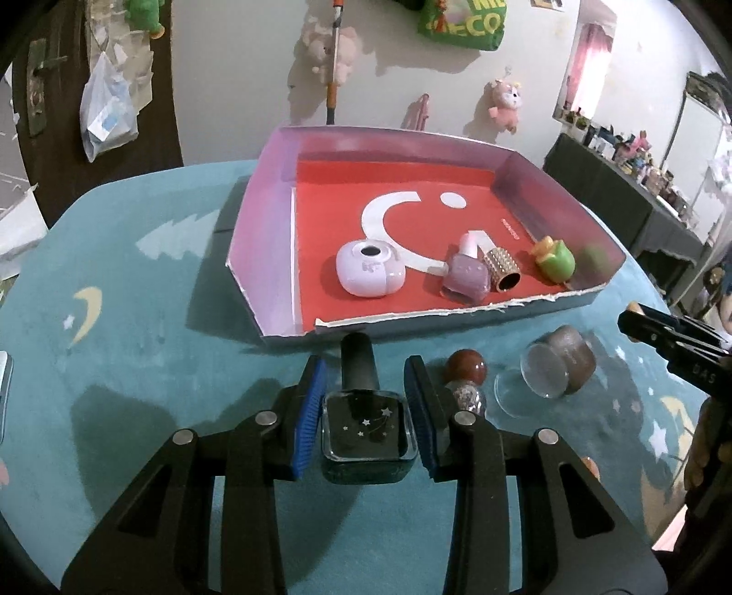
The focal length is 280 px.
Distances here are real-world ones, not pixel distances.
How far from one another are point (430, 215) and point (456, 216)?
0.108ft

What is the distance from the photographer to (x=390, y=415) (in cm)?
10.1

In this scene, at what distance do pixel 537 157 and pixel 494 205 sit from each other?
4.215 ft

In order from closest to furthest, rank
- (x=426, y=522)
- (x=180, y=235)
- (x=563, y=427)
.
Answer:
(x=426, y=522) < (x=563, y=427) < (x=180, y=235)

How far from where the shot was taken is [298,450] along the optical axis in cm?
6.7

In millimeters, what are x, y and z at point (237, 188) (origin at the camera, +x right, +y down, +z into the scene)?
(-146, -119, 290)

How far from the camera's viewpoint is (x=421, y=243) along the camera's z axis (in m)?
0.252

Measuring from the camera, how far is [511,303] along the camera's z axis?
0.514ft

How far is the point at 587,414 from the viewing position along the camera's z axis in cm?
14.7

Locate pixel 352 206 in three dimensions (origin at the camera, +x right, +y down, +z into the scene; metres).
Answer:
(-0.012, -0.086, 0.277)

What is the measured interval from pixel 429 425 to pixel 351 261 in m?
0.128

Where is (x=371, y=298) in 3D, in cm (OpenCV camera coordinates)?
(0.6, 0.5, 19.7)

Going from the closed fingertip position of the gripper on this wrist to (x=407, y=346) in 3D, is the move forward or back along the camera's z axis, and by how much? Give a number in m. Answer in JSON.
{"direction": "forward", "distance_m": 0.047}

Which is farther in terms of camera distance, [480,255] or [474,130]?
[474,130]

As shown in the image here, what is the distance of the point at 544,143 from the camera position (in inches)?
43.25

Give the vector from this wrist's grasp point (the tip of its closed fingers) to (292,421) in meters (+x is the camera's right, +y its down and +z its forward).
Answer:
(-0.021, 0.003, -0.056)

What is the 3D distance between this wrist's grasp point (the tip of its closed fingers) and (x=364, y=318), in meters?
0.023

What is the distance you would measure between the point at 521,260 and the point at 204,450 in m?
0.292

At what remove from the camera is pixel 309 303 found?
0.188 metres

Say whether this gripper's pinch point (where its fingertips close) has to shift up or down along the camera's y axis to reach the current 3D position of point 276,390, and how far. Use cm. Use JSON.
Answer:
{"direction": "down", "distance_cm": 2.1}

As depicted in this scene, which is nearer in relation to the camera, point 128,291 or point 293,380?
point 293,380

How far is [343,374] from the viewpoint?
12.2 centimetres

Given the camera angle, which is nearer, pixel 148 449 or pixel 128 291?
pixel 148 449

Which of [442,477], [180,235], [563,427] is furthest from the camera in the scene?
[180,235]

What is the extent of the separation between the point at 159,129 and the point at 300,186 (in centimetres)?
102.4

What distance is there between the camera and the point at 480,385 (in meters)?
0.145

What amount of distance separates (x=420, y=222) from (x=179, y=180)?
319 millimetres
